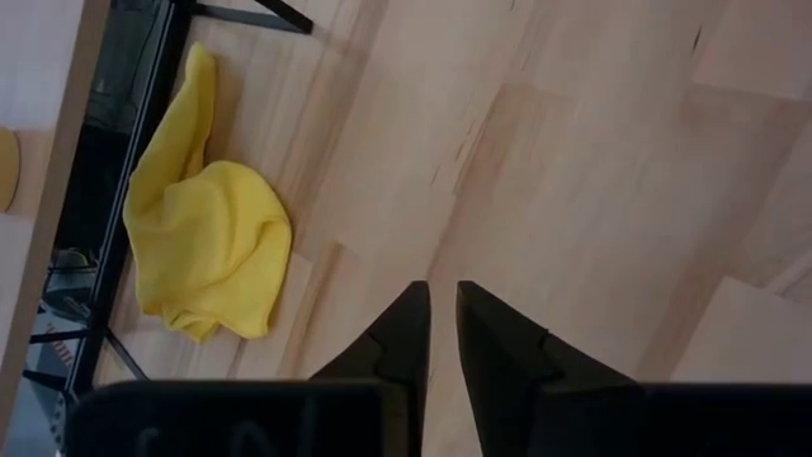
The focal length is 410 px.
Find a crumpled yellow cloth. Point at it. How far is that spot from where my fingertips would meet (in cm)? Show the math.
Where the fingertips would meet: pixel (447, 304), depth ≈ 11.0 cm
Crumpled yellow cloth: pixel (209, 255), depth ≈ 36.8 cm
Forward = object depth − fingertip depth = 36.8 − 11.0 = 25.8 cm
Right of the fingertips ≈ -18.9 cm
Down from the fingertips ≈ 0.2 cm
Distance = √(forward² + right² + down²) = √(25.8² + (-18.9)² + 0.2²) = 32.0 cm
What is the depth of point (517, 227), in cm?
23.3
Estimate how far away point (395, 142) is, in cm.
28.4
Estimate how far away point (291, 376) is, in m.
0.325
